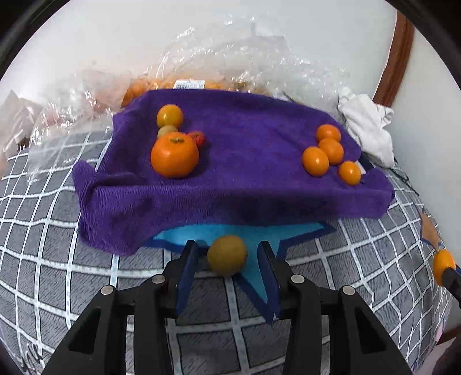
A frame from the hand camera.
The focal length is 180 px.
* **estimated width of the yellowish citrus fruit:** 2.6 cm.
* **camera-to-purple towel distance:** 18.5 cm.
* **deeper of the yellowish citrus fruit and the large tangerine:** The large tangerine.
